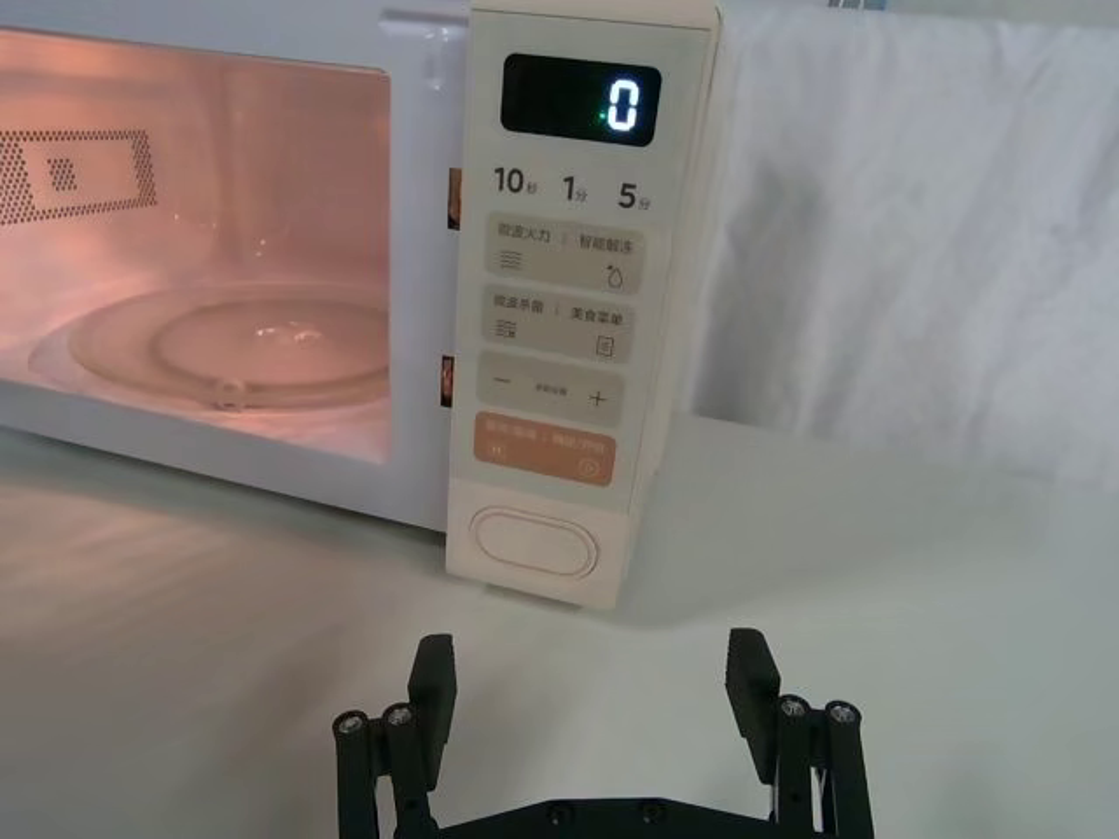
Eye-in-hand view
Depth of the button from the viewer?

30.3 centimetres.

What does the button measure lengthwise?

5.8 centimetres.

